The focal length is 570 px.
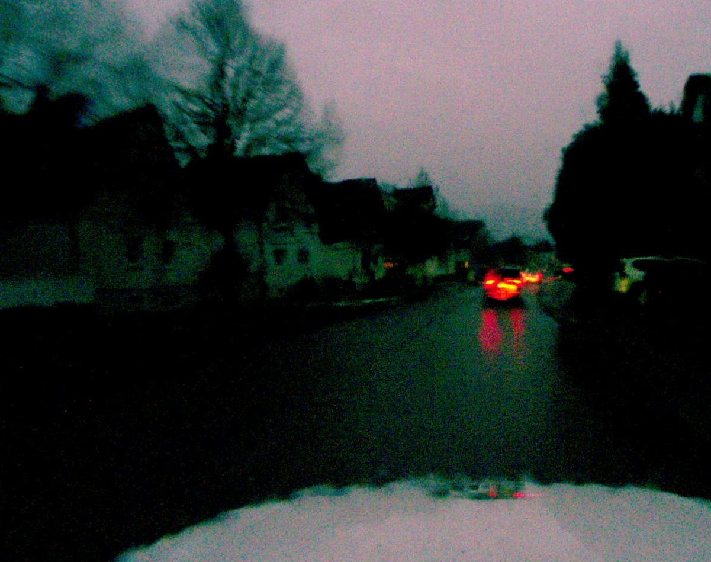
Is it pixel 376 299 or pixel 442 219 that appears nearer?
pixel 376 299

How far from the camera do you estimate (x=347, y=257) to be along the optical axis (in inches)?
2105

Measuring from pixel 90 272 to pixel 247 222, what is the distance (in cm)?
1439

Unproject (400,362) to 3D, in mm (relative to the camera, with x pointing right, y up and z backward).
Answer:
(768, -1310, -9368)

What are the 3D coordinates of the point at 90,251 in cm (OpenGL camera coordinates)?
(-996, 112, -2479)

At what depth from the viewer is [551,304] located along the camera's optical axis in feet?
70.2

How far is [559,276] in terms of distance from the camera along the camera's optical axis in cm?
6410

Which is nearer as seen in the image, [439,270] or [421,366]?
[421,366]

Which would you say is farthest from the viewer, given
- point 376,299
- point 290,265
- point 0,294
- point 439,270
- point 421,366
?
point 439,270

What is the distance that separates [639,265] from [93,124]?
1518cm

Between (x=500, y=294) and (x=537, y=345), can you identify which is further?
(x=500, y=294)

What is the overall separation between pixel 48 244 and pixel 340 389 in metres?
21.4

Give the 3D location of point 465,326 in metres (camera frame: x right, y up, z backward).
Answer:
(2.84, -1.16, -14.45)

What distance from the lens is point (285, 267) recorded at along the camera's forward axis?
40384mm

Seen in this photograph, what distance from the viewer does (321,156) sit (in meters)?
19.6

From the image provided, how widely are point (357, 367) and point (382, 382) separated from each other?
4.23ft

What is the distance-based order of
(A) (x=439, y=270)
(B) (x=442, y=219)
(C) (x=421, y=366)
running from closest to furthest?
(C) (x=421, y=366), (B) (x=442, y=219), (A) (x=439, y=270)

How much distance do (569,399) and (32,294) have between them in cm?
1804

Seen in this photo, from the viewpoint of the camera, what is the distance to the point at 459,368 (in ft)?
27.4

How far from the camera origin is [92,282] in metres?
22.3

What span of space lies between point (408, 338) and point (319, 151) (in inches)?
426

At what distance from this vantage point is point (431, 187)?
52.4 m

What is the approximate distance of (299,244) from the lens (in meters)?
42.3
